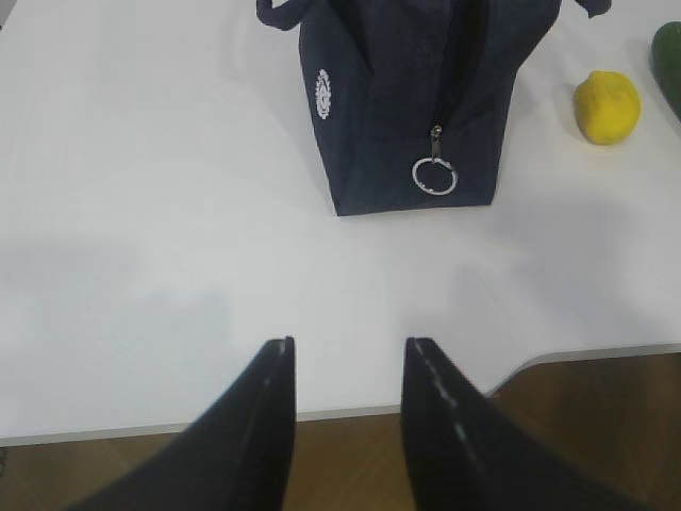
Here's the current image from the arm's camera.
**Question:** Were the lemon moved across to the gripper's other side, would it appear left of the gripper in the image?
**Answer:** yes

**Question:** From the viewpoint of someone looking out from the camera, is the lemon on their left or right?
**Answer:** right

